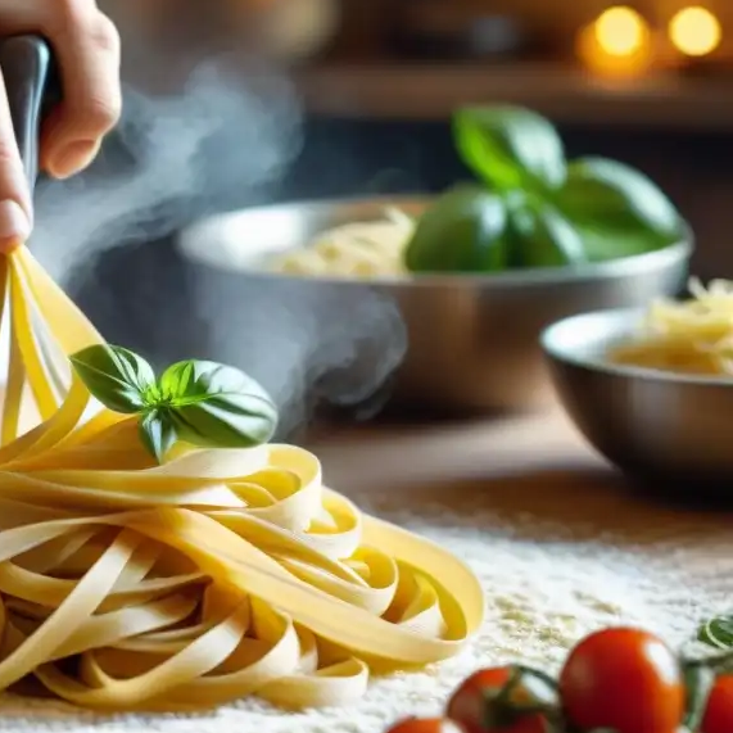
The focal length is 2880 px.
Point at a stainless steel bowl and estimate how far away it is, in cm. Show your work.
Pixel: (434, 306)
Opposite edges: (189, 267), (678, 290)
Size in pixels = sqrt((678 - 189)^2 + (290 - 267)^2) = 490 px
Physical size ≈ 18.8 cm
Depth = focal length * physical size / size in pixels = 2880 * 18.8 / 490 = 110.5 cm
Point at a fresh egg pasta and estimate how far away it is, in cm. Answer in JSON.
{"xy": [87, 559], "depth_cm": 84.5}
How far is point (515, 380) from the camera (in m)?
1.11
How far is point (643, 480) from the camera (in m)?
1.00
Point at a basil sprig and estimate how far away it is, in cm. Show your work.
Pixel: (535, 202)
Opposite edges: (437, 199), (675, 208)
Size in pixels = sqrt((675 - 437)^2 + (208 - 199)^2) = 238 px
Physical size ≈ 9.4 cm
Depth = focal length * physical size / size in pixels = 2880 * 9.4 / 238 = 113.7 cm
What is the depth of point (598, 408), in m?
1.00
